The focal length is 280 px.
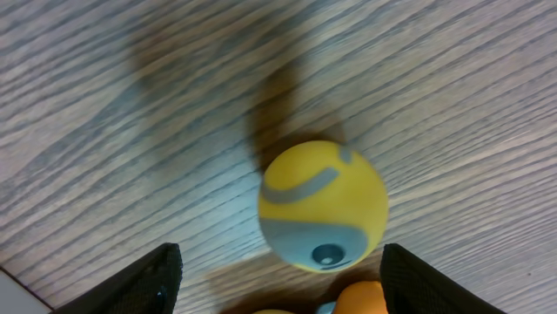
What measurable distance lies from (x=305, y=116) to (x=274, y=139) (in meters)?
0.019

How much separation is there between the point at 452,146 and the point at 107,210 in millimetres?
197

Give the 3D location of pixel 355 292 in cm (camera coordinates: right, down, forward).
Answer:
(5.4, 9.2, 19.0)

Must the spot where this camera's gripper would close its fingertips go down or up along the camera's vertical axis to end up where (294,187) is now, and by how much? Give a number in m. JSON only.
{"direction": "up", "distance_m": 0.022}

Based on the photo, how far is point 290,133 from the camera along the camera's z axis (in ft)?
0.474

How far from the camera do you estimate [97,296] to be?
0.198 ft

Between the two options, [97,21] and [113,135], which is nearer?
[97,21]

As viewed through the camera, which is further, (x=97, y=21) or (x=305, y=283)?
(x=305, y=283)

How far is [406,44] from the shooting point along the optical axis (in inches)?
5.20

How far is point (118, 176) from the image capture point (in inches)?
5.58

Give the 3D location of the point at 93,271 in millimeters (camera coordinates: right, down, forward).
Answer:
(-109, 69, 167)

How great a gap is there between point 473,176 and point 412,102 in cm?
7.4

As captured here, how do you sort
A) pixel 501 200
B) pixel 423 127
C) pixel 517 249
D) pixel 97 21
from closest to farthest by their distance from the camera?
pixel 97 21, pixel 423 127, pixel 501 200, pixel 517 249

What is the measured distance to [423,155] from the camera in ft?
0.536

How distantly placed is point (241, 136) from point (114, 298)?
0.302 feet

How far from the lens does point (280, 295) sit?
0.202 metres

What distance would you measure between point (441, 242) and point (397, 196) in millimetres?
62

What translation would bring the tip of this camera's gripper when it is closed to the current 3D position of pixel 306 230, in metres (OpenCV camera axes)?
(0.012, -0.007, 0.010)

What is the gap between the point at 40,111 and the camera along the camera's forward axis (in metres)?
0.122

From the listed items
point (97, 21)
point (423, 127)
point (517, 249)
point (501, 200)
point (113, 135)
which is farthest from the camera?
point (517, 249)

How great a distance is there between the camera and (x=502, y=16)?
13.2 cm

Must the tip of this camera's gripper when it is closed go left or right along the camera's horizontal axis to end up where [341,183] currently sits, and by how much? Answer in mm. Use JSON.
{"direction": "right", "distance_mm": 25}

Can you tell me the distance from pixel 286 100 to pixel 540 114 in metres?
0.150

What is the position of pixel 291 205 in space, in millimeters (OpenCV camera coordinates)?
(6, 19, 108)

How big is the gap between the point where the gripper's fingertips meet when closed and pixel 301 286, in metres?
0.123

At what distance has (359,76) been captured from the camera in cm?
13.6

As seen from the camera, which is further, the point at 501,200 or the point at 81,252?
the point at 501,200
